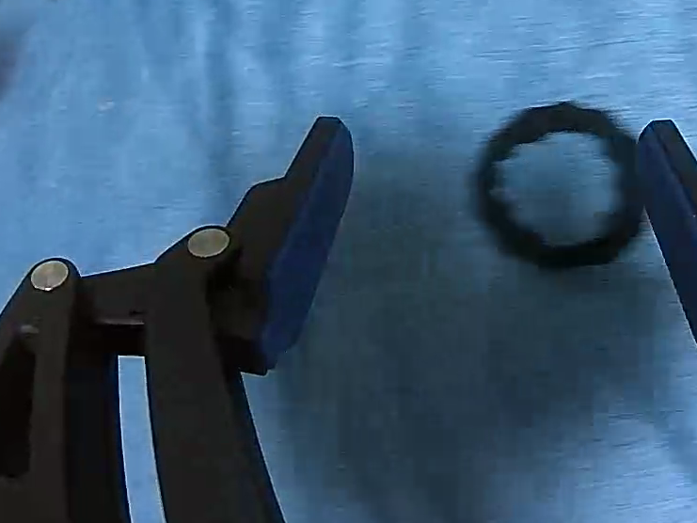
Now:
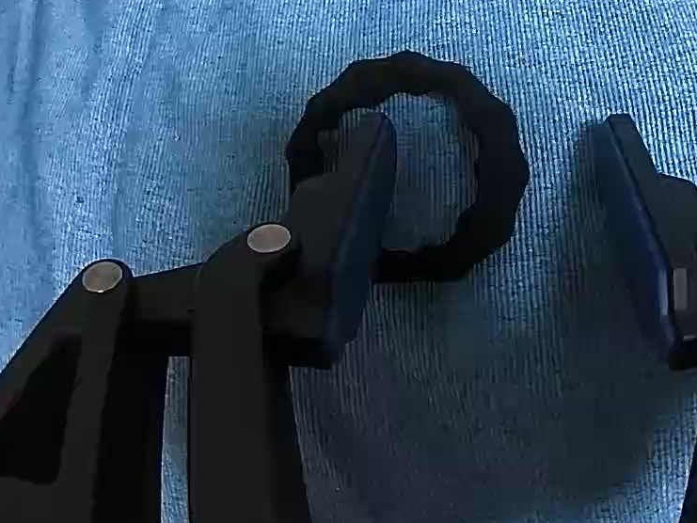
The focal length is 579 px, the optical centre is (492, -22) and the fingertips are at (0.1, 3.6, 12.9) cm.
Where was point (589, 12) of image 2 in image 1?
[694, 69]
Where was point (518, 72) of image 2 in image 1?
[643, 115]
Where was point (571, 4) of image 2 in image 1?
[680, 62]
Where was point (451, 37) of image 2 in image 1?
[595, 89]
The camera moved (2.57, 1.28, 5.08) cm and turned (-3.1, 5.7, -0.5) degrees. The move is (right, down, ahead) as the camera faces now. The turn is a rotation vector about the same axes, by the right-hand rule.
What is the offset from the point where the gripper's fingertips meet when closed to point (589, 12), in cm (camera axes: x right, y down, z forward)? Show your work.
Same point in image 1: (694, 69)
Lens distortion: too large to triangulate
Depth by eye ≈ 14.8 cm
Right of the camera = (x - centre x) · depth / focal length = (589 - 492) · 14.8 / 579 = 2.5 cm
Down from the camera = (y - centre y) · depth / focal length = (12 - (-22)) · 14.8 / 579 = 0.9 cm
From the fingertips = (right, down, depth) - fingertips = (2.5, 0.9, 14.8) - (0.1, 3.6, 12.9) = (2.4, -2.7, 1.9) cm
Between the fingers? no
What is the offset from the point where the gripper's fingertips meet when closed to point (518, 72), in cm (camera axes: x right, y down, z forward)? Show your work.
Same point in image 1: (643, 115)
Lens distortion: too large to triangulate
Depth by eye ≈ 14.0 cm
Right of the camera = (x - centre x) · depth / focal length = (518 - 492) · 14.0 / 579 = 0.6 cm
Down from the camera = (y - centre y) · depth / focal length = (72 - (-22)) · 14.0 / 579 = 2.3 cm
From the fingertips = (right, down, depth) - fingertips = (0.6, 2.3, 14.0) - (0.1, 3.6, 12.9) = (0.5, -1.3, 1.1) cm
Between the fingers? maybe
